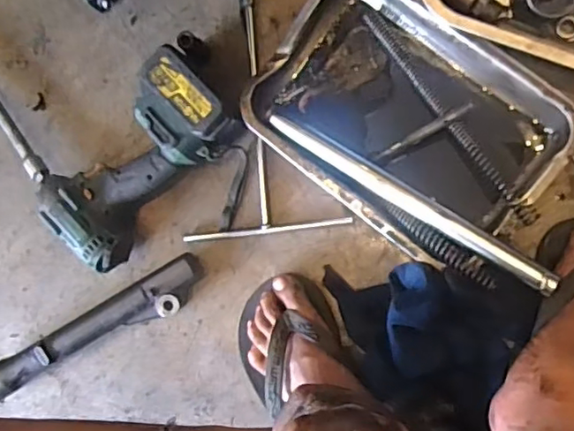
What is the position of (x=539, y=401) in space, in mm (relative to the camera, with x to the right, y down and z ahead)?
(225, 166, 509)

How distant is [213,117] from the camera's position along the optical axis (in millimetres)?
620

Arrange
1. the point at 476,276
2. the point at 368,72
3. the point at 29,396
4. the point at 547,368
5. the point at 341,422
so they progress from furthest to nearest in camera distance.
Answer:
1. the point at 29,396
2. the point at 368,72
3. the point at 476,276
4. the point at 547,368
5. the point at 341,422

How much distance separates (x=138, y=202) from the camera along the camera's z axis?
690 mm

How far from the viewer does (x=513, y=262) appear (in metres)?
0.547

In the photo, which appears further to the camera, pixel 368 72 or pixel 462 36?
pixel 368 72

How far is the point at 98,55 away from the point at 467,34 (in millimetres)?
436

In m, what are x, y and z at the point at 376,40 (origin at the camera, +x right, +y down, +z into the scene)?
(0.098, -0.190, 0.636)

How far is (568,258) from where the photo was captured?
22.16 inches

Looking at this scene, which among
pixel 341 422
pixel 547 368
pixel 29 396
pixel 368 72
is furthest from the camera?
pixel 29 396

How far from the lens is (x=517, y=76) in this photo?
1.904 ft

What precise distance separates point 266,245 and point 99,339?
0.236 meters

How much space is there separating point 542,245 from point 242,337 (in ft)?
1.115

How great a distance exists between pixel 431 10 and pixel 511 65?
97 millimetres

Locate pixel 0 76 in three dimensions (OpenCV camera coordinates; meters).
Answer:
(-0.362, -0.175, 0.750)

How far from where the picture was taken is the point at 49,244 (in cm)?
72.9

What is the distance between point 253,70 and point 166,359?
359mm

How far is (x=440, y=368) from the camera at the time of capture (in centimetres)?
57.2

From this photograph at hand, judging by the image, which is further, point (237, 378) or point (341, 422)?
point (237, 378)

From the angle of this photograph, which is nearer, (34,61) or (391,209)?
(391,209)

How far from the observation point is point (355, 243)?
651 millimetres

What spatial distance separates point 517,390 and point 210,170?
403 mm

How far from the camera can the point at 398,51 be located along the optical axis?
628 millimetres
